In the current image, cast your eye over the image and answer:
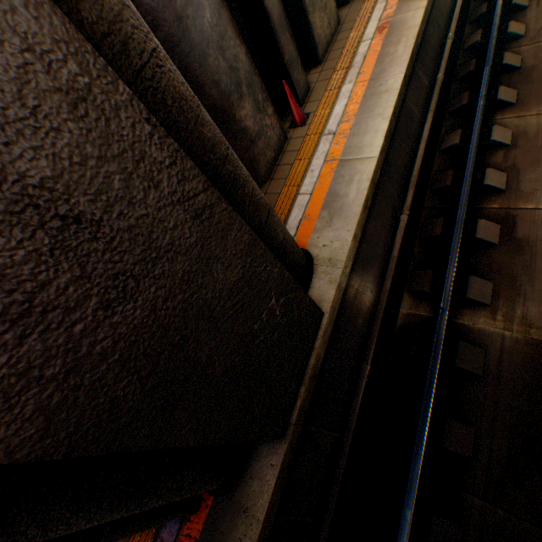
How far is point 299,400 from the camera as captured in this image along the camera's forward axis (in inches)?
125

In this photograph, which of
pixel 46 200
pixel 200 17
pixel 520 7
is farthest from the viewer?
pixel 520 7

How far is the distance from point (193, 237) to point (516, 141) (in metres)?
5.98

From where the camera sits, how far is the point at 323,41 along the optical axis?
6113 millimetres

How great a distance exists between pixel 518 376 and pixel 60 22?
4982 millimetres

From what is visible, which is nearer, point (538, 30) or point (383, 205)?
point (383, 205)

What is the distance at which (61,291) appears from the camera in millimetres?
1072

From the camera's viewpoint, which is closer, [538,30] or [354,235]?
[354,235]

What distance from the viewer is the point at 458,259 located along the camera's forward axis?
410 centimetres

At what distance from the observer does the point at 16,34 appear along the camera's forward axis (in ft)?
2.84

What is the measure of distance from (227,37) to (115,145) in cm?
390

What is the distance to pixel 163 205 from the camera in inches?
54.4

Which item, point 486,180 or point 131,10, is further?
point 486,180

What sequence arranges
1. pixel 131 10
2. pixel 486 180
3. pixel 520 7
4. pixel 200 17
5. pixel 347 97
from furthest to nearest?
1. pixel 520 7
2. pixel 347 97
3. pixel 486 180
4. pixel 200 17
5. pixel 131 10

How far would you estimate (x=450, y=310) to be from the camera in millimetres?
3846

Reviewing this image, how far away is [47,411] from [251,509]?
9.03ft

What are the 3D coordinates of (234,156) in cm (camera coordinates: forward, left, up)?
(238, 32, 101)

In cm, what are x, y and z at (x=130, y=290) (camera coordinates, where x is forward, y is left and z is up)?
(131, 68, -9)

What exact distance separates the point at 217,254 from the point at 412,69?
637cm

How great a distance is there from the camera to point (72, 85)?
1.00 metres

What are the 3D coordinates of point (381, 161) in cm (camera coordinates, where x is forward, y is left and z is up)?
(452, -184, 183)

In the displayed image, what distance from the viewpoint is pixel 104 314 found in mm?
1224

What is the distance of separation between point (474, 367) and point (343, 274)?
2.04 meters
